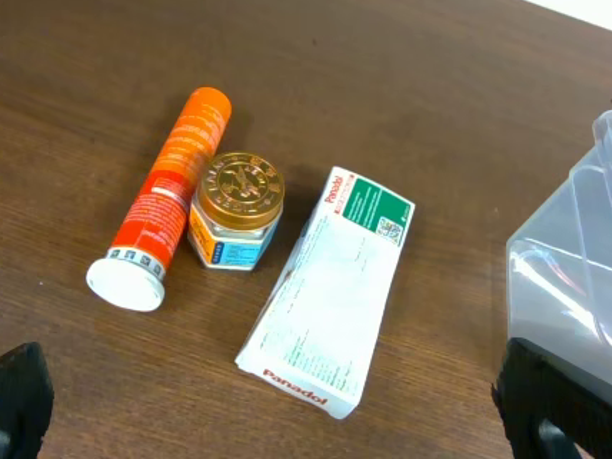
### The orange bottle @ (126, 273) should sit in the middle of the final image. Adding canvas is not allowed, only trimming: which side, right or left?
Right.

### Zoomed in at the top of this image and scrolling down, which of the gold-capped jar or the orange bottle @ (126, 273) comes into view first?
The gold-capped jar.

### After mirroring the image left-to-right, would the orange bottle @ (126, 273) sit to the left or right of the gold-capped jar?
Right.

